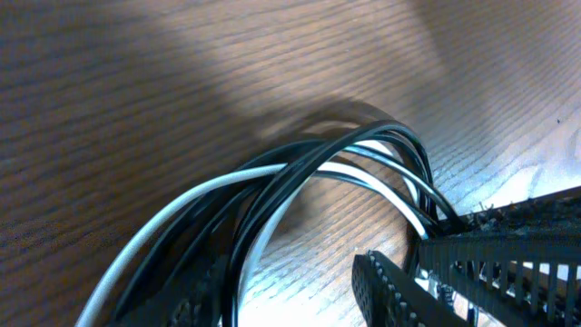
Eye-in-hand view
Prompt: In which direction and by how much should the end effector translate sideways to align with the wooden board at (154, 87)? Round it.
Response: 4 centimeters to the left or so.

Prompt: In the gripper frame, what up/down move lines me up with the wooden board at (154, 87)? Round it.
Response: Shift 5 centimeters up.

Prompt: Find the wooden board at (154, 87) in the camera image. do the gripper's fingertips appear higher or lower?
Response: In the camera image, the gripper's fingertips appear lower than the wooden board at (154, 87).

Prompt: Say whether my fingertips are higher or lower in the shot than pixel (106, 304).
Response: The fingertips are higher in the shot.

